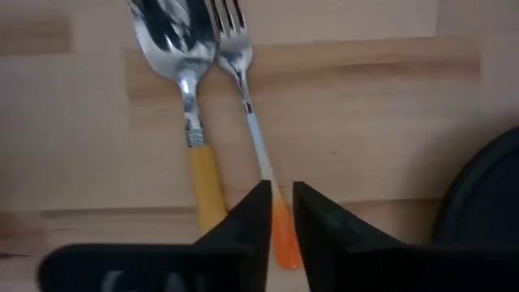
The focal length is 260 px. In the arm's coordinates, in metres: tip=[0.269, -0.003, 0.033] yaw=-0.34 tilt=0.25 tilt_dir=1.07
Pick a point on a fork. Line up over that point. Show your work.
Fork: pixel (256, 137)
Spot straight below the gripper: (276, 174)
Error right in the image: about -0.012 m
Error up in the image: about 0.021 m
Image right, in the arm's axes = (cos(yaw), sin(yaw)) = (cos(-0.34), sin(-0.34)) = (0.943, -0.333)
Image up, in the arm's axes = (-sin(yaw), cos(yaw)) = (0.333, 0.943)
Move = error right * image right + error up * image up = -0.012 * (0.943, -0.333) + 0.021 * (0.333, 0.943) = (-0.004, 0.024) m
Target = tip + move = (0.269, -0.003) + (-0.004, 0.024) = (0.265, 0.021) m
Distance to move = sqrt((-0.004)^2 + 0.024^2) = 0.024 m
Lined up to begin with (within 0.02 m)? 0.024 >= 0.02, so no
